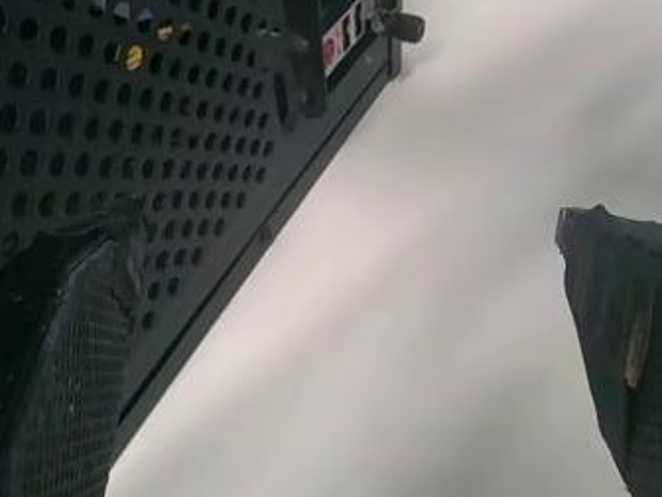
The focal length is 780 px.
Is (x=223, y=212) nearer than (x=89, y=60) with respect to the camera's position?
No

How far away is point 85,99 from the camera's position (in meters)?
0.146

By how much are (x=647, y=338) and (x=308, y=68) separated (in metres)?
0.162

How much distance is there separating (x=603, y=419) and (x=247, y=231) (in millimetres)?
149

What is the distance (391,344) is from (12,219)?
11.3 cm

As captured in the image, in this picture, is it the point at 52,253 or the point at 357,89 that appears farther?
the point at 357,89

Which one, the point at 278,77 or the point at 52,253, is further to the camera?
the point at 278,77

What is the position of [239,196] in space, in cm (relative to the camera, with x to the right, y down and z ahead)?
(-2.6, -1.5, 21.9)

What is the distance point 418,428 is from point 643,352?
0.408ft

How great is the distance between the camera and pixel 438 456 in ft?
0.647

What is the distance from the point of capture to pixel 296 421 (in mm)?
207

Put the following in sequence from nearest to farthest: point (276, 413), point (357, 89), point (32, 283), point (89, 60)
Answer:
point (32, 283)
point (89, 60)
point (276, 413)
point (357, 89)

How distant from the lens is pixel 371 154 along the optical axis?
0.877 ft

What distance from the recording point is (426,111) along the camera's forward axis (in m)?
0.279

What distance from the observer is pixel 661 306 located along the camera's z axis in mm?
79

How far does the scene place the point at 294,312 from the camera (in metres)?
0.228

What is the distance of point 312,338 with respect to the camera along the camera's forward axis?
22.3 cm

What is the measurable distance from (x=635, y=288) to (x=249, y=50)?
0.134 metres

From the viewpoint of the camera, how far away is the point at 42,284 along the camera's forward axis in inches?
3.02

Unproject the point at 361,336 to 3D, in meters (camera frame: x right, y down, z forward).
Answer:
(0.008, 0.024, 0.222)

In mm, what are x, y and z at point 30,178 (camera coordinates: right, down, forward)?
(-56, -13, 140)

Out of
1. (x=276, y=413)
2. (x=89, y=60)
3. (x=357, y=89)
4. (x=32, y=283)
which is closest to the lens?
(x=32, y=283)

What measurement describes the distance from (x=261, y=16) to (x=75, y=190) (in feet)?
0.234
